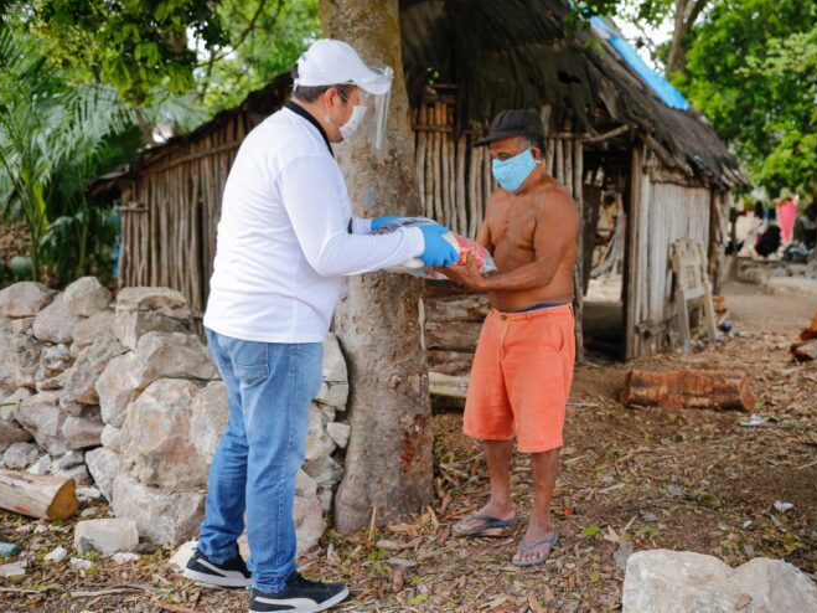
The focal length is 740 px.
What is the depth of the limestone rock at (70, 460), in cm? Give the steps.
Endpoints: (51, 467), (84, 454)
Actual size ≈ 24.5 cm
Size in the image = √((84 − 51)² + (467 − 454)²) = 35 px
Distance = focal length × actual size / size in the image = 740 × 24.5 / 35 = 518.0 cm
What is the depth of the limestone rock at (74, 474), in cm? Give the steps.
Endpoints: (51, 474), (87, 469)
Actual size ≈ 25.0 cm
Size in the image = √((87 − 51)² + (474 − 469)²) = 36 px
Distance = focal length × actual size / size in the image = 740 × 25.0 / 36 = 513.9 cm
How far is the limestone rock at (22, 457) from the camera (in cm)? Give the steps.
Endpoints: (1, 456), (41, 456)
Actual size ≈ 30.5 cm
Size in the image = 41 − 1 = 40 px
Distance = focal length × actual size / size in the image = 740 × 30.5 / 40 = 564.2 cm
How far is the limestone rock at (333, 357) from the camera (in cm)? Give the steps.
Endpoints: (334, 334), (334, 382)
Actual size ≈ 25.8 cm
Size in the image = 382 − 334 = 48 px
Distance = focal length × actual size / size in the image = 740 × 25.8 / 48 = 397.8 cm
